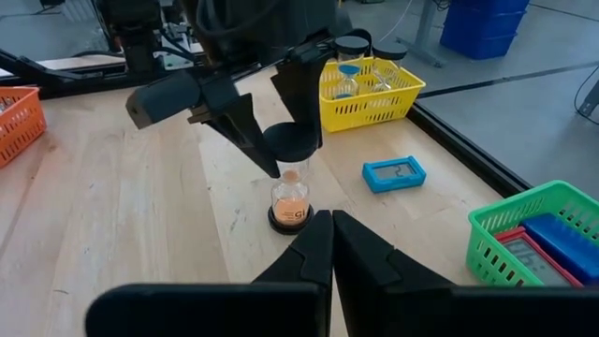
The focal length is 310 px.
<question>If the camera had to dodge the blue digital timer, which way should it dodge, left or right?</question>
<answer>left</answer>
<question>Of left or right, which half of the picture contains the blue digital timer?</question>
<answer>right</answer>
